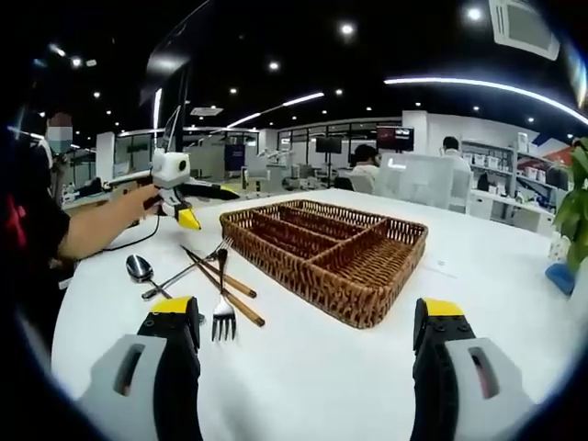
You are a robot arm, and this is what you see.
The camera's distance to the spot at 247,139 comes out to 5.38 metres.
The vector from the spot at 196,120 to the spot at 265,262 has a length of 6.27 metres.
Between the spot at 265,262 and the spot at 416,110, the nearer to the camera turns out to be the spot at 265,262.
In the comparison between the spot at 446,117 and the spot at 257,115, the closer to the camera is the spot at 446,117.
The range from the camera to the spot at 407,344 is 0.15 metres.
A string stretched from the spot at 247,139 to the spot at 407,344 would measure 6.02 metres.
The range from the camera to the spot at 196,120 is 4.79 metres.
